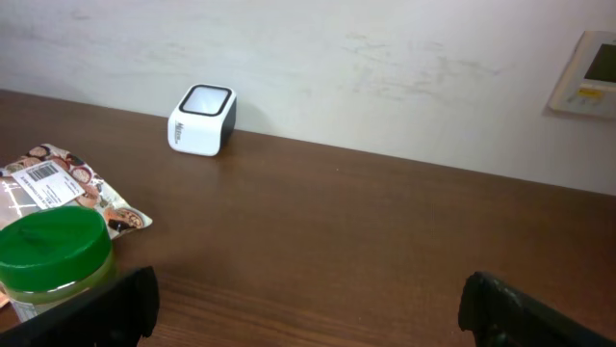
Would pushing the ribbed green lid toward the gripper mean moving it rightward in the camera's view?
yes
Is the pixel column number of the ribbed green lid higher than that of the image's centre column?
no
